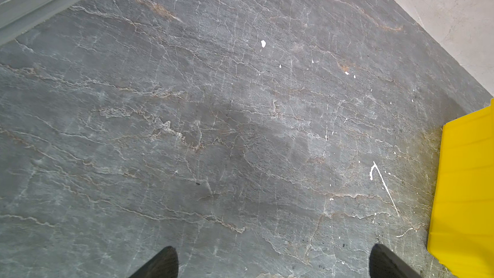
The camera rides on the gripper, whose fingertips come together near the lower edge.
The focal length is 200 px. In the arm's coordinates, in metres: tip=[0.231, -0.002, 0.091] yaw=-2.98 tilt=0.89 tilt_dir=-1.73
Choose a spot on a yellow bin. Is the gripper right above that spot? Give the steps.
Yellow bin: pixel (492, 227)
Going straight down, the gripper lands at: (236, 249)
Offset right in the picture ≈ 0.254 m
Offset up in the picture ≈ 0.014 m
Picture right, in the arm's axes = (cos(yaw), sin(yaw)) = (cos(-2.98), sin(-2.98)) = (-0.987, -0.161)
Picture up, in the arm's axes = (-sin(yaw), cos(yaw)) = (0.161, -0.987)
Move = offset right × picture right + offset up × picture up = 0.254 × (-0.987, -0.161) + 0.014 × (0.161, -0.987) = (-0.248, -0.055) m
Goal = tip + move = (0.231, -0.002) + (-0.248, -0.055) = (-0.017, -0.057) m
Length of the move = √((-0.248)² + (-0.055)²) = 0.254 m
Lined up (within 0.02 m)? 0.254 ≥ 0.02, so no
